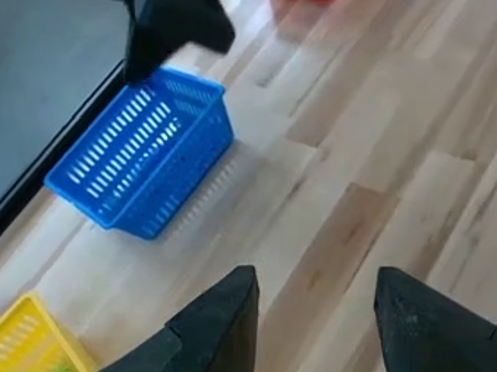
The axial distance from the jaws to the yellow basket at (x=30, y=352) is 219 mm.
The side-to-side move that centers the gripper on the blue basket at (x=131, y=173) is 160 mm to the left.
To aim directly at the yellow basket at (x=30, y=352), the end effector must shift, in its own camera frame, down.
To line up with the yellow basket at (x=30, y=352), the gripper must shift left.
The approach-axis offset between the TCP and the blue basket at (x=131, y=173) is 365 mm.
